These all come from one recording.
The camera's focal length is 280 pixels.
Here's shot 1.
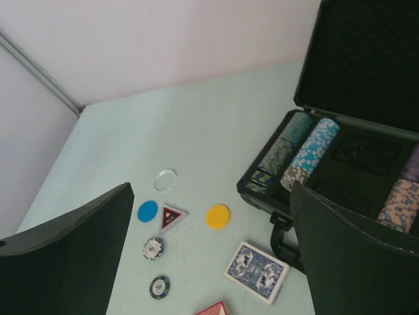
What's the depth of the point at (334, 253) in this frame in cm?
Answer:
9.5
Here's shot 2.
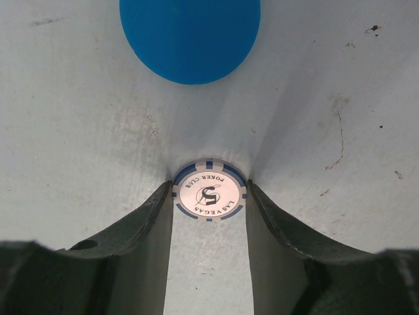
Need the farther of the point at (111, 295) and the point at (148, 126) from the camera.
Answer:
point at (148, 126)
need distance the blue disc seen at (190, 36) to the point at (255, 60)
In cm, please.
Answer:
2.7
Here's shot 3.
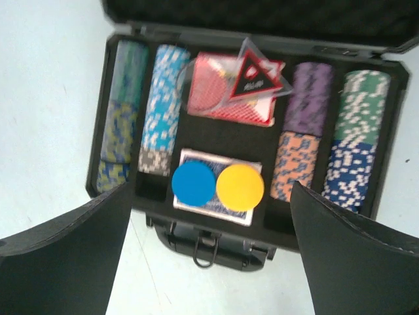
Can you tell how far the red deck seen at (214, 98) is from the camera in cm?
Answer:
30.3
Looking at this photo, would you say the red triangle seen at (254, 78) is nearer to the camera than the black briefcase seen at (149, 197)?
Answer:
yes
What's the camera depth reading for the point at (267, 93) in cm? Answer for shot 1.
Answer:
69.5
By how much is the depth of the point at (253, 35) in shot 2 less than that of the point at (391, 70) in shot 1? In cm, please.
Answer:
35.1
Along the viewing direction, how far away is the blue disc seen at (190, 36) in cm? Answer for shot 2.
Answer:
10.5
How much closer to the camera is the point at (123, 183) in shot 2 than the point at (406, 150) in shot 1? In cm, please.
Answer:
27.7
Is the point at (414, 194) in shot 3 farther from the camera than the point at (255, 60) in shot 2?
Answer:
yes
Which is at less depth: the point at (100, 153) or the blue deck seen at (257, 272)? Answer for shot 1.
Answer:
blue deck seen at (257, 272)
